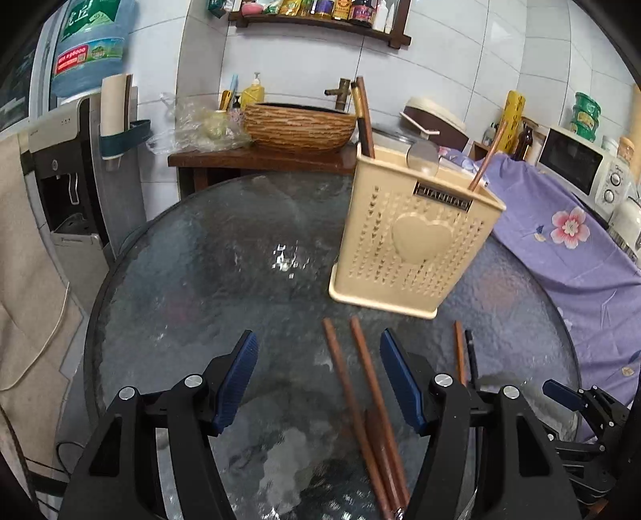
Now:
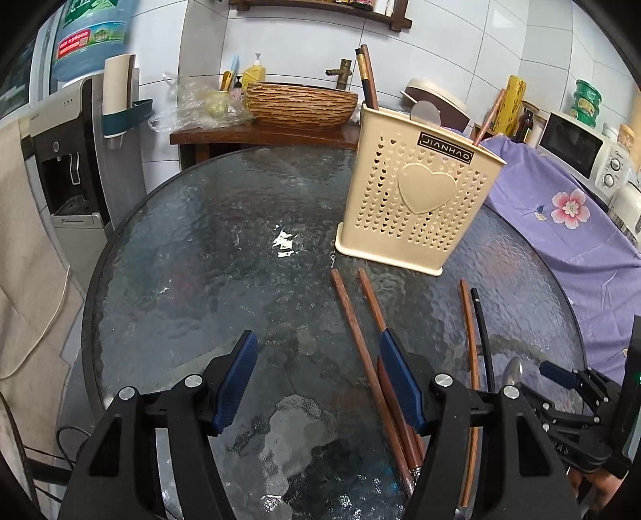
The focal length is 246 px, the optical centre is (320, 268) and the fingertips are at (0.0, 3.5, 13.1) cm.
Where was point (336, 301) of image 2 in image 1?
[328, 349]
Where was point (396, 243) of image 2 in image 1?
[390, 289]
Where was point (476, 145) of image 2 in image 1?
[475, 189]
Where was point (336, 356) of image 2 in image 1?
[327, 392]
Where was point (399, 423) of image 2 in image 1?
[381, 463]
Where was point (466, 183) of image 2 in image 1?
[462, 231]
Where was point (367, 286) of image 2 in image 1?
[358, 334]
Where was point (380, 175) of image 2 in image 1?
[374, 226]
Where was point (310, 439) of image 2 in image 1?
[304, 466]
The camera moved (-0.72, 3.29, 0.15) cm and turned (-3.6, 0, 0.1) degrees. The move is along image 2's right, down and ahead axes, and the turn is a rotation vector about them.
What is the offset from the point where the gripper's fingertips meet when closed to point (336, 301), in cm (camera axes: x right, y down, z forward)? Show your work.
Match in image 1: (328, 349)
Lens distortion: too large to triangulate
Estimated depth ≈ 22.3 cm
Right of the camera = (x - centre x) × depth / focal length = (336 - 320) × 22.3 / 246 = 1.5 cm
Down from the camera = (y - centre y) × depth / focal length = (301 - 268) × 22.3 / 246 = 3.0 cm
Offset = (right, down, depth) - fingertips = (1.5, 3.0, 22.3) - (0.0, 3.5, 13.1) = (1.5, -0.5, 9.2) cm
If I closed now, would that point be between the fingertips? no
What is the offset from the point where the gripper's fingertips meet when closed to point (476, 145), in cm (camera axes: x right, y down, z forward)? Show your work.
Match in image 1: (475, 189)
Lens distortion: too large to triangulate
Estimated depth ≈ 20.6 cm
Right of the camera ≈ 17.3 cm
Down from the camera ≈ -13.7 cm
Offset = (right, down, depth) - fingertips = (17.3, -13.7, 20.6) - (0.0, 3.5, 13.1) = (17.3, -17.2, 7.5) cm
If I closed now, would that point be between the fingertips? no
